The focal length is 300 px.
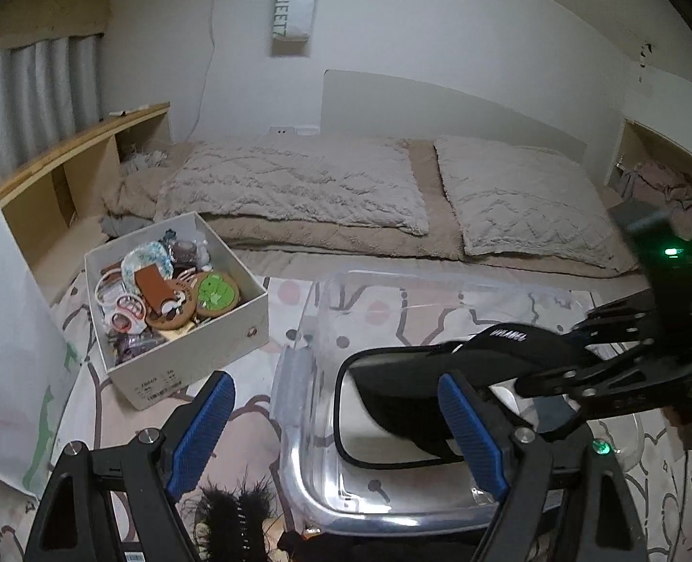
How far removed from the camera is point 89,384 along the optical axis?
325 mm

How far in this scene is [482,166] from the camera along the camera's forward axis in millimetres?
773

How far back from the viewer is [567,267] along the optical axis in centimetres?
72.9

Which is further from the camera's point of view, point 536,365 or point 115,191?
point 115,191

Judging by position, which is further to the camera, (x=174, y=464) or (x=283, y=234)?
(x=283, y=234)

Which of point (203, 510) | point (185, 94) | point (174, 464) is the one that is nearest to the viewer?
point (174, 464)

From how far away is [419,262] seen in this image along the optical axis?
0.702 meters

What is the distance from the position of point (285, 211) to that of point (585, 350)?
61.2cm

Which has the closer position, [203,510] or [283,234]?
[203,510]

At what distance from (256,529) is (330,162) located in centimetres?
76.4

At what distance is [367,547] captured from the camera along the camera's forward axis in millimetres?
198

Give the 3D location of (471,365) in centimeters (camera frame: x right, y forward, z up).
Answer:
(9.2, 19.6, -6.0)

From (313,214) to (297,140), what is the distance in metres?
0.288

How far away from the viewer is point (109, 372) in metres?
0.265

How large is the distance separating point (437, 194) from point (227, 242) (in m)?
0.600

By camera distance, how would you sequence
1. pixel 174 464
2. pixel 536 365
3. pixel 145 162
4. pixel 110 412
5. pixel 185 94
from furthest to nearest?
pixel 185 94 → pixel 145 162 → pixel 110 412 → pixel 536 365 → pixel 174 464

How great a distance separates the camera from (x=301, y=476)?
0.527ft

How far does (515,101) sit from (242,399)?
4.070 feet

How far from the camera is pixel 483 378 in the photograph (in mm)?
183

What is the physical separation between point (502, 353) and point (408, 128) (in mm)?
926

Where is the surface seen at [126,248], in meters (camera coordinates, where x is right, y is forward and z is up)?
(-0.424, 0.457, 0.069)

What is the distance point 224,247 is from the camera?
490 mm

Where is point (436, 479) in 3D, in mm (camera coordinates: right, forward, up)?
(125, 320, -265)
